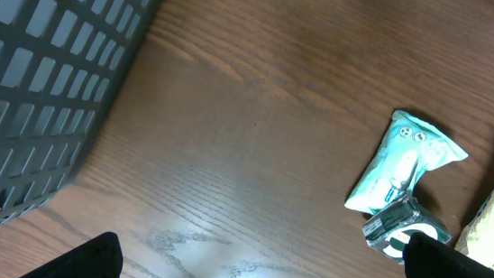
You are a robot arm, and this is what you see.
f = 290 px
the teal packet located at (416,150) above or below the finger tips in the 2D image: Above.
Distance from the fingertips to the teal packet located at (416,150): 275 mm.
